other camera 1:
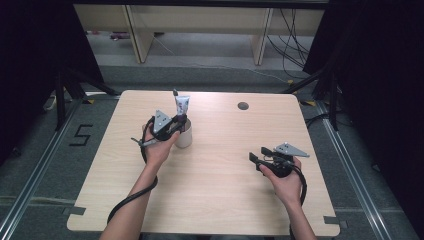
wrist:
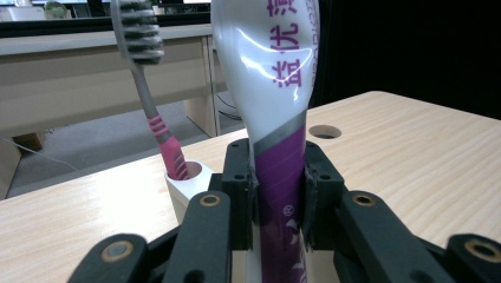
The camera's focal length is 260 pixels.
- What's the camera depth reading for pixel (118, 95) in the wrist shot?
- About 134.2 cm from the camera.
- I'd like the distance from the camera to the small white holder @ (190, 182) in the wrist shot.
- Roughly 13.4 cm.
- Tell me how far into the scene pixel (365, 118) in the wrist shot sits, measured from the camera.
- Roughly 44.0 cm.
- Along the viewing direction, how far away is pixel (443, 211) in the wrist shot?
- It's roughly 24.1 cm from the lens.
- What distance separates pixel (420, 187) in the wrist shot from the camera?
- About 27.3 cm from the camera.
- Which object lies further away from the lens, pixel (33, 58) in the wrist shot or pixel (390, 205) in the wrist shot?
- Pixel (33, 58) in the wrist shot, I'd say.
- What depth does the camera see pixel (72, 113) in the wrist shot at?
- Estimated at 127.2 cm.
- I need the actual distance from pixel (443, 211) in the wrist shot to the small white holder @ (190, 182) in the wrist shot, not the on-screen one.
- 24.4 cm or so.
